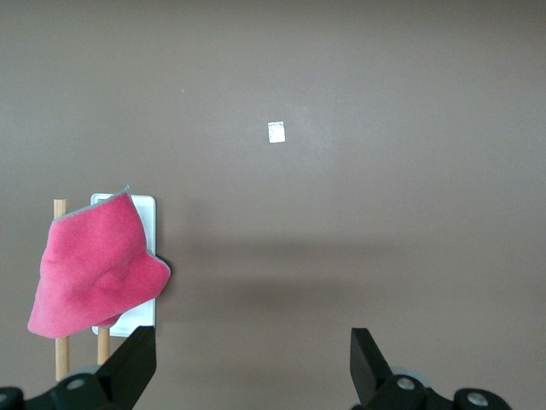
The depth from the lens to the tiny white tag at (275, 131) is 51 centimetres.
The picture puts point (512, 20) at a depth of 47 centimetres.
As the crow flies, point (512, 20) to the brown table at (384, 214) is 33 centimetres.
